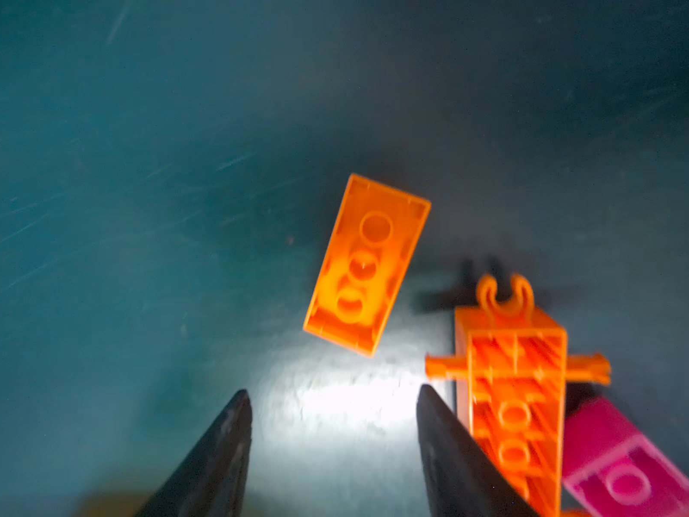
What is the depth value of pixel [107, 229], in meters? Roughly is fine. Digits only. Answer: 0.14
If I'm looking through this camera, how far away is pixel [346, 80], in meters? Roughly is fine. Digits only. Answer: 0.11
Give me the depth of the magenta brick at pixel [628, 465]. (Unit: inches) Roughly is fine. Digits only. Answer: 5
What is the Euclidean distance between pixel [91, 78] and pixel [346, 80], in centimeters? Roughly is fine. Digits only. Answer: 12
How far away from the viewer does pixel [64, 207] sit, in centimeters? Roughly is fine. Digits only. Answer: 14
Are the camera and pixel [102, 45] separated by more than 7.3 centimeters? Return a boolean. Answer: True
